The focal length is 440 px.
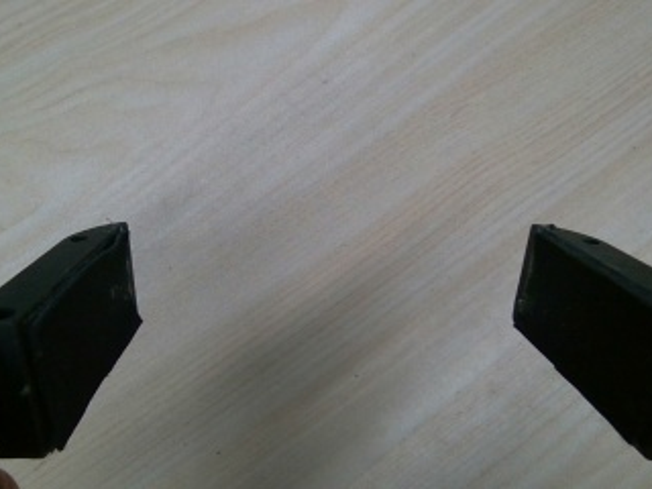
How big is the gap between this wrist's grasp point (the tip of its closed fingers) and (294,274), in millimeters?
29

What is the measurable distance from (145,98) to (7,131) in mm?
47

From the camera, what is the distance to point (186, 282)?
13.5 cm

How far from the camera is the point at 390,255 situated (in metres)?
0.14

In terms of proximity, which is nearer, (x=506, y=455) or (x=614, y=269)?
(x=614, y=269)

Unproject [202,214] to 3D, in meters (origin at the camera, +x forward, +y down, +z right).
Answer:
(0.140, -0.010, -0.040)

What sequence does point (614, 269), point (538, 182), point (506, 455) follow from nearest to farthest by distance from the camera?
point (614, 269) → point (506, 455) → point (538, 182)

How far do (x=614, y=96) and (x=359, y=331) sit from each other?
0.13m

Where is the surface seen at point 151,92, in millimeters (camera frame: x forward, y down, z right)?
(148, -53, -60)

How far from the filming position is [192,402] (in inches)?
5.03

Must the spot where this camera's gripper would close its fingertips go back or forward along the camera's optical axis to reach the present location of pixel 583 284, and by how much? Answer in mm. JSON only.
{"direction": "back", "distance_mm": 31}

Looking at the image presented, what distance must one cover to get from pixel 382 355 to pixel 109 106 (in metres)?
0.12

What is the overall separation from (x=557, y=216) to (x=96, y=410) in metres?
0.16

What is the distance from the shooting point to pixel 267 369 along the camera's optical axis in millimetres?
132

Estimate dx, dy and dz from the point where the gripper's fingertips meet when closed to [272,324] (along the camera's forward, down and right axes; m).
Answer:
(0.022, 0.018, -0.019)

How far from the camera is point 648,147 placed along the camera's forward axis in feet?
0.54

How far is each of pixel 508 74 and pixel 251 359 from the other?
0.14m

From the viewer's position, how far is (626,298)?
0.07 meters

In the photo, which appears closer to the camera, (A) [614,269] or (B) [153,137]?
(A) [614,269]

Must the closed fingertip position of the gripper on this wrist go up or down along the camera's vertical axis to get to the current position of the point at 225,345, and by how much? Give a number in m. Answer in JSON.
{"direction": "down", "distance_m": 0.024}

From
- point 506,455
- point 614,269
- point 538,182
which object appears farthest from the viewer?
point 538,182

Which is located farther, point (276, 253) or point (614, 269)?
point (276, 253)

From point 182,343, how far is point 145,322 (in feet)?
0.04

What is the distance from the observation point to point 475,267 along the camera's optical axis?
0.15 m

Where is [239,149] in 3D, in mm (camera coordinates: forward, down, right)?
(147, -32, -29)

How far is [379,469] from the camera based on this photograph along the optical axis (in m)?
0.13

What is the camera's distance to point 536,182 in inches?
6.14
